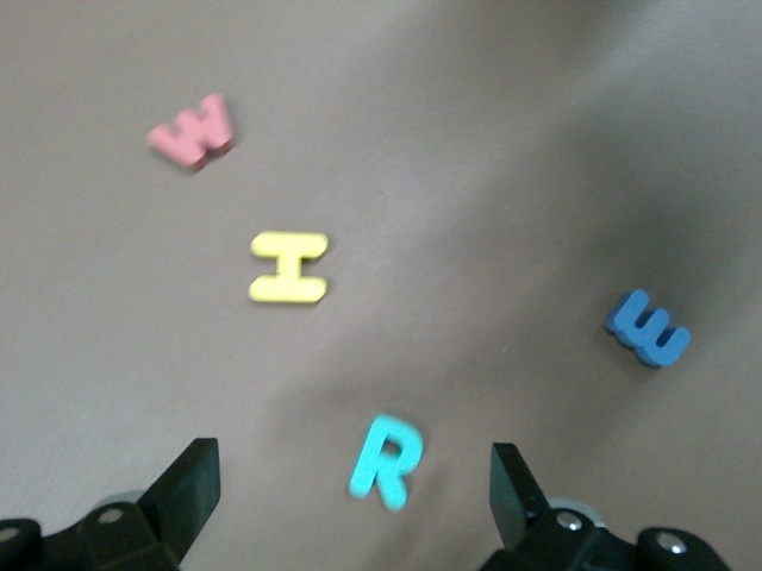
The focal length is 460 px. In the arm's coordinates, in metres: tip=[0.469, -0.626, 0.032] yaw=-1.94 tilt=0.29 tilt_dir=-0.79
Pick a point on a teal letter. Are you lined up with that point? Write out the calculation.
Teal letter: at (387, 459)
Going straight down, the gripper lands at: (350, 447)
Error right in the image ~ 0.016 m
Error up in the image ~ -0.005 m
Image right, in the arm's axes = (cos(yaw), sin(yaw)) = (cos(-1.94), sin(-1.94)) = (-0.361, -0.933)
Image up, in the arm's axes = (-sin(yaw), cos(yaw)) = (0.933, -0.361)
Move = error right * image right + error up * image up = 0.016 * (-0.361, -0.933) + (-0.005) * (0.933, -0.361) = (-0.010, -0.013) m
New position = tip + move = (0.469, -0.626) + (-0.010, -0.013) = (0.459, -0.639) m
Length of the move = sqrt((-0.010)**2 + (-0.013)**2) = 0.016 m
Lined up (within 0.02 m)? 0.016 < 0.02, so yes
